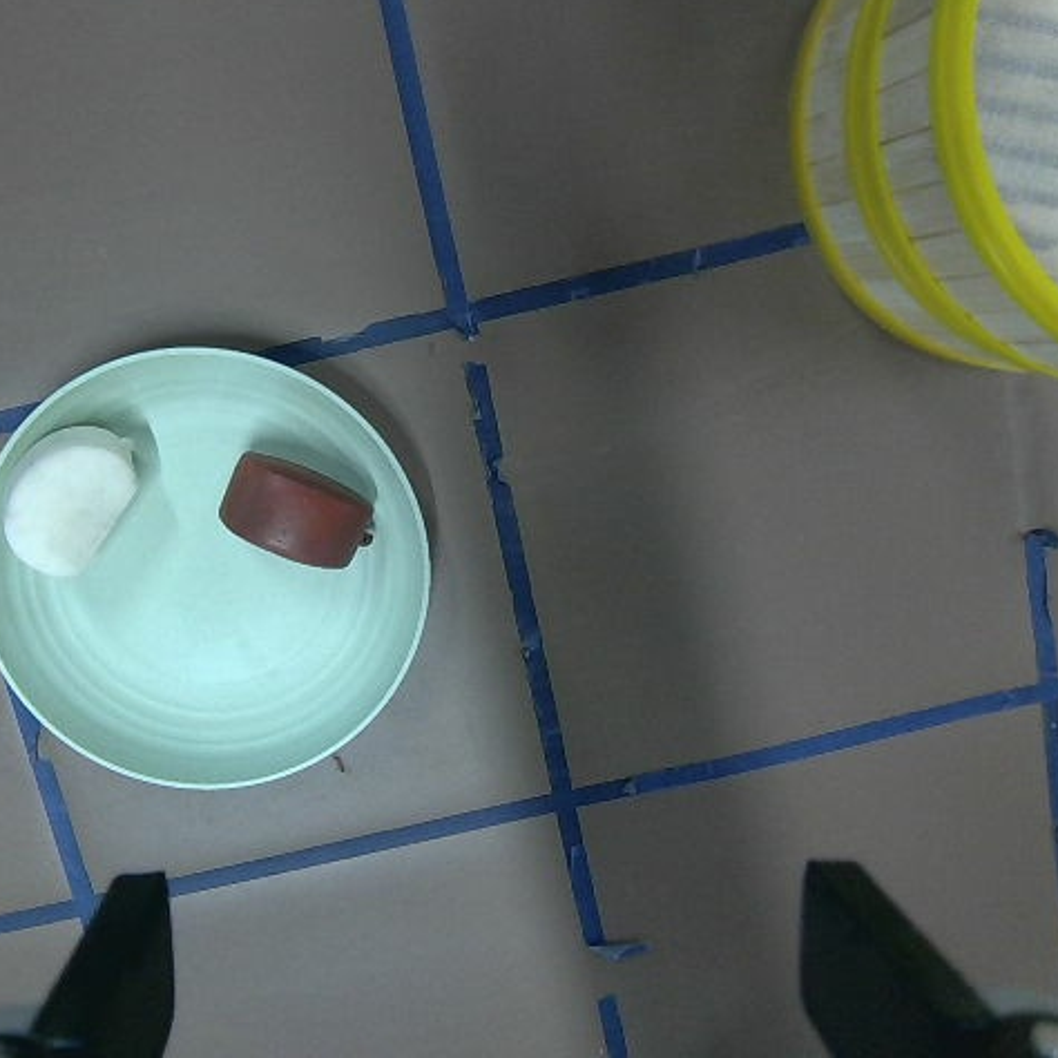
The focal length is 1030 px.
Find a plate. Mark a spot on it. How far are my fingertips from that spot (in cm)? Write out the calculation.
Where the fingertips would meet: pixel (478, 896), depth: about 16.0 cm
Plate: pixel (206, 661), depth: about 48.9 cm
Forward = object depth - fingertip depth = 48.9 - 16.0 = 32.9 cm
Right of the fingertips: about -10.5 cm
Down from the fingertips: about 0.9 cm
Total distance = sqrt(forward^2 + right^2 + down^2) = sqrt(32.9^2 + (-10.5)^2 + 0.9^2) = 34.5 cm
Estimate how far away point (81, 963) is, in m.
0.121
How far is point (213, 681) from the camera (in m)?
0.491
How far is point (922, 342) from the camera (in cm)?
45.2
